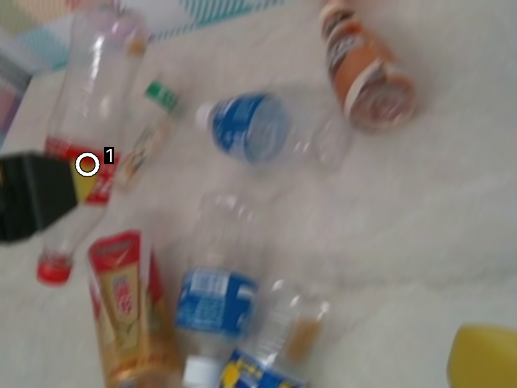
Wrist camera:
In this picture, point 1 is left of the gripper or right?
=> Should be left.
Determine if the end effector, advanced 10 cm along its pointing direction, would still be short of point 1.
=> Yes.
